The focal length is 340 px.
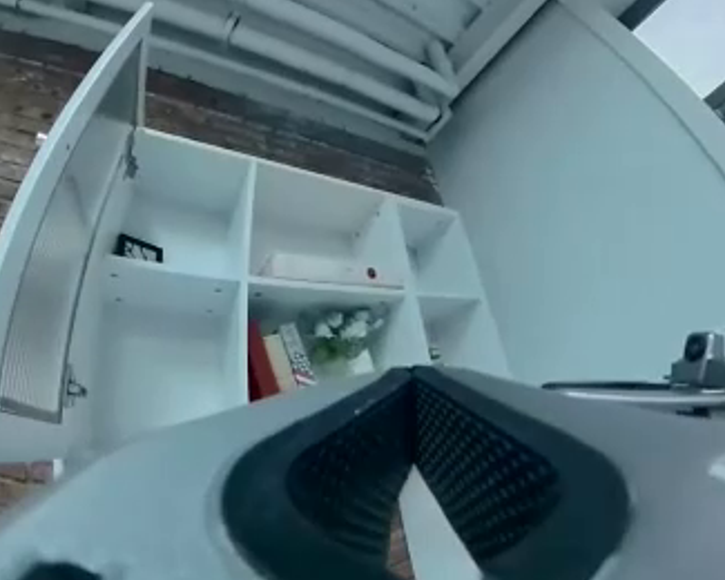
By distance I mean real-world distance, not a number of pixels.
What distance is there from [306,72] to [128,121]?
0.83 m

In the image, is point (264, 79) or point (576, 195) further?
point (264, 79)

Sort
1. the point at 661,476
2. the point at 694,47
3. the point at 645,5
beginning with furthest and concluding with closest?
the point at 645,5, the point at 694,47, the point at 661,476

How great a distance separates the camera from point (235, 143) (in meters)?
1.12

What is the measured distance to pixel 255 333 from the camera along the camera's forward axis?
0.70 m

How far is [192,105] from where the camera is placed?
107.6 cm

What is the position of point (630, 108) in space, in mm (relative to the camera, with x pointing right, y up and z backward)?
(914, 575, -817)

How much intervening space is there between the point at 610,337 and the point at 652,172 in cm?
54.7

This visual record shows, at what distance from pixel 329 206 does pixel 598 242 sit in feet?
2.94

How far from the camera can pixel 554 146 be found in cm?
108.9

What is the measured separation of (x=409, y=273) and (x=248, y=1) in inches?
40.50

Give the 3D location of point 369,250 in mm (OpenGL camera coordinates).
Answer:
(20, 118, -1027)

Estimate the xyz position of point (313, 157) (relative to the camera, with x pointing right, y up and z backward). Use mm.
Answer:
(-210, 537, -1299)

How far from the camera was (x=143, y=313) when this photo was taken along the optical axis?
72.6 cm

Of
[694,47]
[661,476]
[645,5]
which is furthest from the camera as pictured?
[645,5]

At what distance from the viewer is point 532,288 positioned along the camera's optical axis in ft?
3.89

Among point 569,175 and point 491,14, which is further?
point 491,14

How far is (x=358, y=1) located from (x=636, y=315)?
1684 mm

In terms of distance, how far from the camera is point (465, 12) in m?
1.23

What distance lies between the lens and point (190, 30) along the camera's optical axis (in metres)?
0.88

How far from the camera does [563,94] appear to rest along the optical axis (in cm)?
103.4

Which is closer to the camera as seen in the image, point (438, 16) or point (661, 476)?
point (661, 476)

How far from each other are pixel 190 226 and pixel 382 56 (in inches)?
36.61
